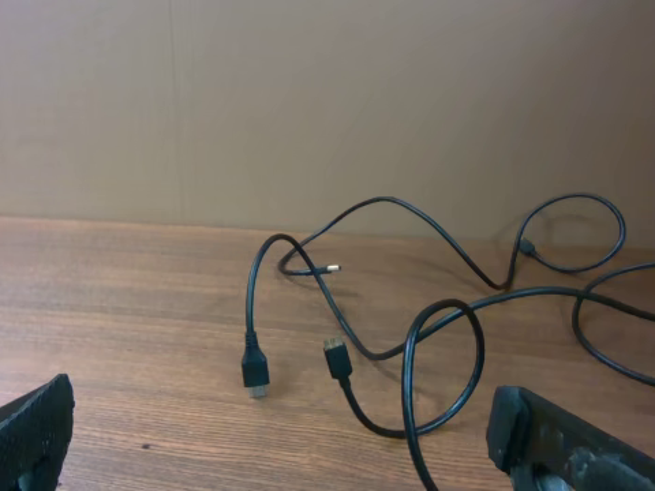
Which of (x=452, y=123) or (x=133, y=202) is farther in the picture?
(x=133, y=202)

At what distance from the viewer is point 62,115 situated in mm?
573

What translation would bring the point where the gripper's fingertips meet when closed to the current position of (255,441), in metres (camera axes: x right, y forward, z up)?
(-0.042, 0.214, -0.103)

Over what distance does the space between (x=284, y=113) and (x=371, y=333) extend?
0.995ft

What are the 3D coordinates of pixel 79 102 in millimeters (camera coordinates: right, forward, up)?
(-334, 565, 193)

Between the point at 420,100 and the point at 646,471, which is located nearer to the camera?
the point at 646,471

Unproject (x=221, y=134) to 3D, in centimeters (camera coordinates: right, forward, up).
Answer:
(-14.2, 57.9, 14.8)

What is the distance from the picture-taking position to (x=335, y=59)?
1.754 ft

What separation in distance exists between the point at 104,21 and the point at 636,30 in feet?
2.020

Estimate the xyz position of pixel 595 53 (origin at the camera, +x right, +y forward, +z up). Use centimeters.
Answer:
(30.2, 52.6, 21.8)

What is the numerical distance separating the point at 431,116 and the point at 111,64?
413 millimetres

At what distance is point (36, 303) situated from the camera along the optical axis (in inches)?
17.32

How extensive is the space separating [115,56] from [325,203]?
333 mm

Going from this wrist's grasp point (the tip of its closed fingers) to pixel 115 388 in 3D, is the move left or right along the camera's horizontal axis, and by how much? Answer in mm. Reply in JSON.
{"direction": "left", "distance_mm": 162}

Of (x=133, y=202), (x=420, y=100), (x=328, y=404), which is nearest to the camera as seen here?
(x=328, y=404)

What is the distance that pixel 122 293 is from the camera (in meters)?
0.466

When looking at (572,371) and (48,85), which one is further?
(48,85)

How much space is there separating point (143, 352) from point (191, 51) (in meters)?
0.370

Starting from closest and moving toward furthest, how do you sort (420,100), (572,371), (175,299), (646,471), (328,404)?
(646,471) < (328,404) < (572,371) < (175,299) < (420,100)

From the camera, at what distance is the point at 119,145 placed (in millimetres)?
590

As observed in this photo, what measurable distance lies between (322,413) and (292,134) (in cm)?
36.7

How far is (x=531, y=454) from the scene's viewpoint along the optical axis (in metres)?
0.086

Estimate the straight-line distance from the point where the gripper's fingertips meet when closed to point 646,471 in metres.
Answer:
0.060

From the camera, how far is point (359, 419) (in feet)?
1.041

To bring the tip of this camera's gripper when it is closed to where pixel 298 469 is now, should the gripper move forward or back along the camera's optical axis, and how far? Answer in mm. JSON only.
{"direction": "forward", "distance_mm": 195}

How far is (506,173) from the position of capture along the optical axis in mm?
593

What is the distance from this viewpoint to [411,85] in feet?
1.793
